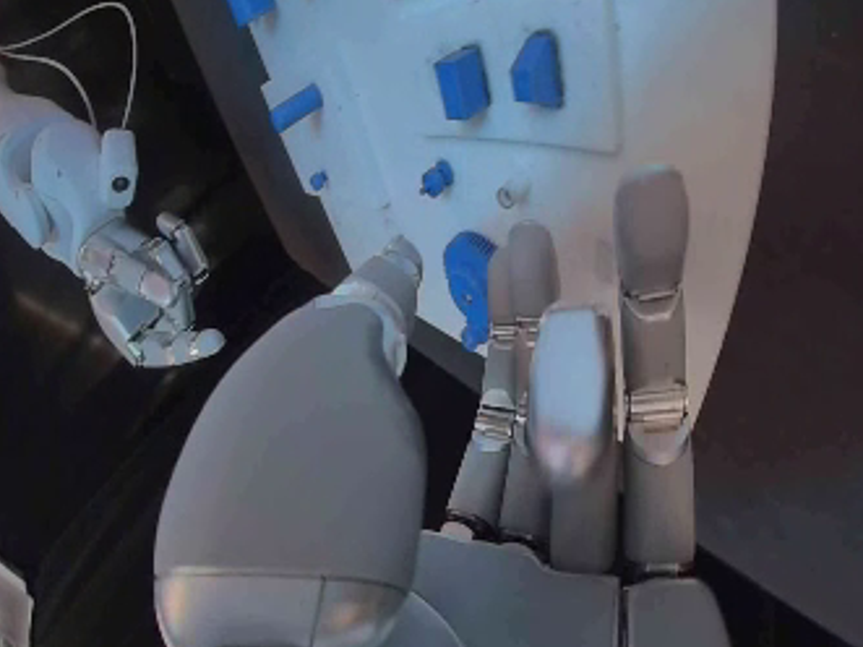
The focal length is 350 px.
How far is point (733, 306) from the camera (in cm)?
11.7
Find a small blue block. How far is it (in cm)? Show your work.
Position in the image: (535, 71)
Edge pixels: (537, 32), (537, 103)
Apparent size = 103 − 32 = 71 px
Real size ≈ 2.3 cm
Distance = focal length × real size / apparent size = 350 × 2.3 / 71 = 11.3 cm
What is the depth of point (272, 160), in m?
0.47
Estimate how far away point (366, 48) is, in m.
0.19
